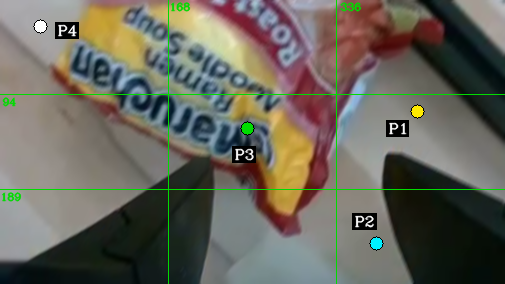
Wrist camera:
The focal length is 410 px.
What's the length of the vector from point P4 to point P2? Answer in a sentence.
The direct distance between point P4 and point P2 works out to 19.5 centimetres.
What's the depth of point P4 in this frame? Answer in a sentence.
From the look of it, point P4 is 20.3 centimetres from the camera.
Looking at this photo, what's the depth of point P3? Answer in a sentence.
Relative to the camera, point P3 sits at a depth of 14.7 centimetres.
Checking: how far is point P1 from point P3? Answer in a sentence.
The distance separating point P1 and point P3 is roughly 9.0 centimetres.
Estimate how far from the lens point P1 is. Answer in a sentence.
The camera's distance to point P1 comes out to 18.9 centimetres.
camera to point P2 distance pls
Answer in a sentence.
The scene depth at point P2 is 19.8 centimetres.
